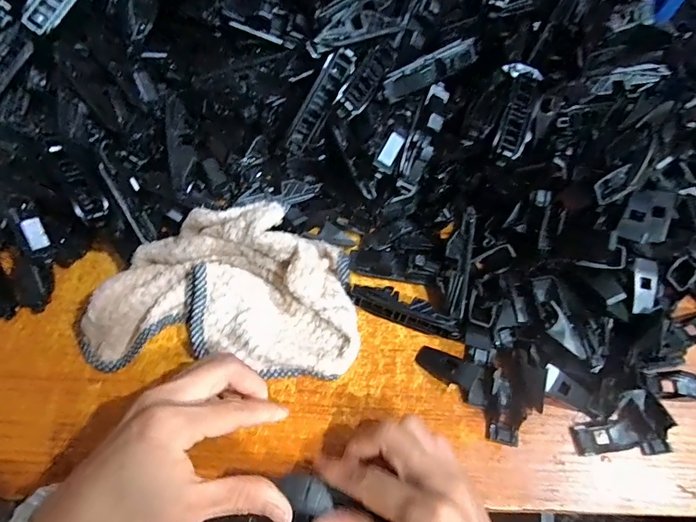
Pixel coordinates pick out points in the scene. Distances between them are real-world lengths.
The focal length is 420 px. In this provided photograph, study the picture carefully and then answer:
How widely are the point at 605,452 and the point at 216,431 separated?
0.795ft

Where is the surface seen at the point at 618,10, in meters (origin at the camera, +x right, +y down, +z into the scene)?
(0.206, -0.192, 0.324)

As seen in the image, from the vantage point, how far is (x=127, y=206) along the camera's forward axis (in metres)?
0.298

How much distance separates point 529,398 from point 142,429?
0.751 feet

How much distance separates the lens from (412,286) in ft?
1.044

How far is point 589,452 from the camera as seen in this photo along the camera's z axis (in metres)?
0.273

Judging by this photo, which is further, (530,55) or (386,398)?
(530,55)

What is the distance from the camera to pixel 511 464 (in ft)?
0.884

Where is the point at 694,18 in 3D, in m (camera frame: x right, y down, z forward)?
(0.311, -0.217, 0.381)

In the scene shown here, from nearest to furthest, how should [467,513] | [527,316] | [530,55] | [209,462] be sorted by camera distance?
[467,513], [209,462], [527,316], [530,55]

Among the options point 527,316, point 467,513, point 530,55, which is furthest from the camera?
point 530,55

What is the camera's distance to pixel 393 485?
21.3cm

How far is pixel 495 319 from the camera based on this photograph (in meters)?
0.291

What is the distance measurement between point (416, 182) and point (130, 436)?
0.748 ft

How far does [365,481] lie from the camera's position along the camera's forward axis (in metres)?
0.222

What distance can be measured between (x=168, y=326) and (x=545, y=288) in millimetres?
265

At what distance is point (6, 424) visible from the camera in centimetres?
26.1

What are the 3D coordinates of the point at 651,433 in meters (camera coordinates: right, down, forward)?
(0.197, 0.112, 0.275)

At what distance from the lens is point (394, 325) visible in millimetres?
306

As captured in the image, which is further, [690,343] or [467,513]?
[690,343]

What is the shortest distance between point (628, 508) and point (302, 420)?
0.209 meters

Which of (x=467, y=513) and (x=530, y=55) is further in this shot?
(x=530, y=55)

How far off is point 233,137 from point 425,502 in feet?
0.897
